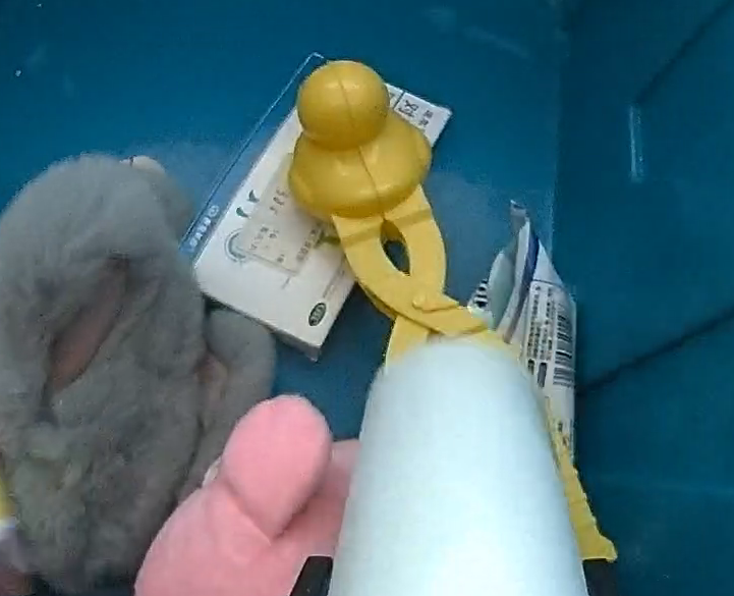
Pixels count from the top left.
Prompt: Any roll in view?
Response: yes

